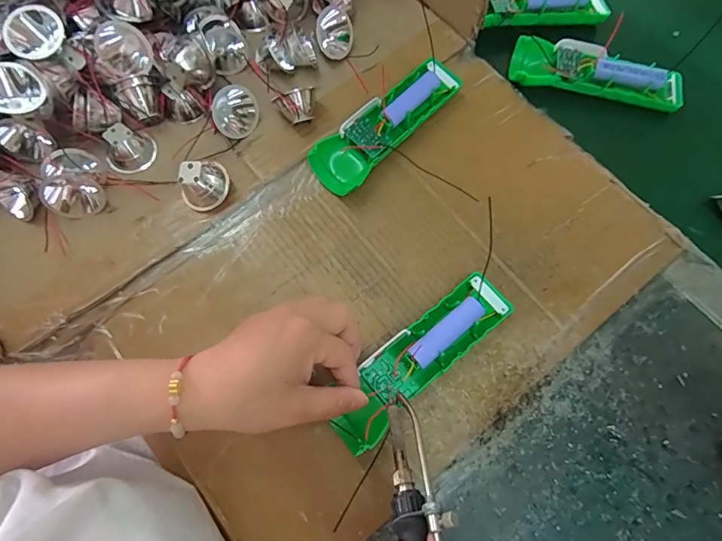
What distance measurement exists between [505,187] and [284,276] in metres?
0.206

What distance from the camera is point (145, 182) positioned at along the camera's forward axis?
1.223 ft

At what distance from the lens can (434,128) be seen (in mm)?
401

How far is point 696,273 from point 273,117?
0.381 metres

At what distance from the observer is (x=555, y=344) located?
1.102ft

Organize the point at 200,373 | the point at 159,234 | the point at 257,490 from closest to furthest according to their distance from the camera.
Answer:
the point at 200,373, the point at 257,490, the point at 159,234

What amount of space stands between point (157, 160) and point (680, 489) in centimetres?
47.9

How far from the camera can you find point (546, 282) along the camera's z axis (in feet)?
1.143

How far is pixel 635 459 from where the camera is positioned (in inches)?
12.32

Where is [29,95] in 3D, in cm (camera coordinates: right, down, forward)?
(-25.5, -13.5, 33.5)

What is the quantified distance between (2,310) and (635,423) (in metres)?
0.478

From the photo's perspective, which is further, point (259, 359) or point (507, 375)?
point (507, 375)

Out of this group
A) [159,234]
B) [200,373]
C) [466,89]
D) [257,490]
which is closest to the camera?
[200,373]

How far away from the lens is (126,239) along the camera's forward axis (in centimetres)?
35.4

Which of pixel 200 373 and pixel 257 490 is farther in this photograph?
pixel 257 490

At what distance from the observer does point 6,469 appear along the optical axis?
0.791ft

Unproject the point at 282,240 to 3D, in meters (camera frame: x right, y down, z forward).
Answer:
(-0.067, -0.025, 0.368)

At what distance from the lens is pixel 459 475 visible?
1.035 feet

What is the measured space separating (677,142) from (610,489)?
441 mm

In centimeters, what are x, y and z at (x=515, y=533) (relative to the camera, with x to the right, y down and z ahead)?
(10.8, 18.4, 30.3)

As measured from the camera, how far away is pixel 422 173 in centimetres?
38.2

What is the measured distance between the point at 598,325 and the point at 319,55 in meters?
0.337
